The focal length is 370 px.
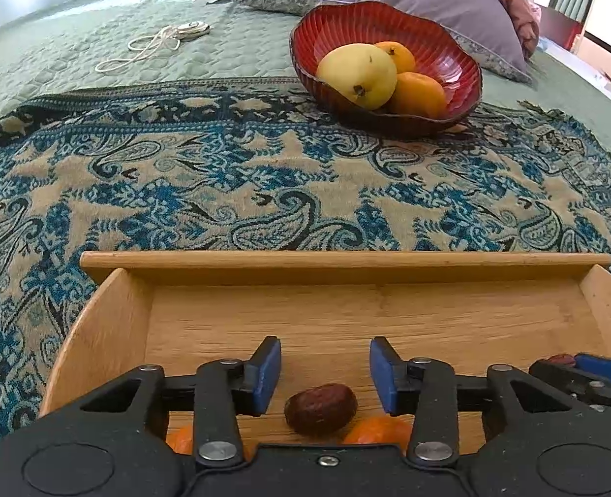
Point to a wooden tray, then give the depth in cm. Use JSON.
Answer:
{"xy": [344, 260], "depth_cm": 19.3}

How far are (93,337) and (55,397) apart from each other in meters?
0.036

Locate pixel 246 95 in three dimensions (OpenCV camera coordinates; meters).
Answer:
(-0.060, -0.151, 0.339)

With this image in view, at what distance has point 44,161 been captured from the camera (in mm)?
257

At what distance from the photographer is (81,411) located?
6.6 cm

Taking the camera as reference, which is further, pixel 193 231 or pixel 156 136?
pixel 156 136

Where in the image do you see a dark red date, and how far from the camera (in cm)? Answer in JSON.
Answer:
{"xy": [321, 409], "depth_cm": 14.0}

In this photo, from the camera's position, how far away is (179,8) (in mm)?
682

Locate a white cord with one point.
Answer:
(148, 45)

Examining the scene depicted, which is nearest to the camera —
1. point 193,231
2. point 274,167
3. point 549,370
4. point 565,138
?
point 549,370

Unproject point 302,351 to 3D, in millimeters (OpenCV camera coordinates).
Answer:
(-2, 50, 174)

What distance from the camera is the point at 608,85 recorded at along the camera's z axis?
789 mm

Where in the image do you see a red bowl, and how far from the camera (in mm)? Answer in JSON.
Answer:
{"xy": [453, 62], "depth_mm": 368}

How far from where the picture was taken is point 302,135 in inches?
12.23

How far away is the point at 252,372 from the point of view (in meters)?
0.102

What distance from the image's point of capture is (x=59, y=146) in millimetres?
273

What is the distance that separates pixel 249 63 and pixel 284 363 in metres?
0.409

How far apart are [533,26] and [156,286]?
3.084 feet

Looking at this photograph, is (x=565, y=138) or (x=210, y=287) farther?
(x=565, y=138)

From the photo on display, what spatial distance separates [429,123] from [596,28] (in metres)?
1.474

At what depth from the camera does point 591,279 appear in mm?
216
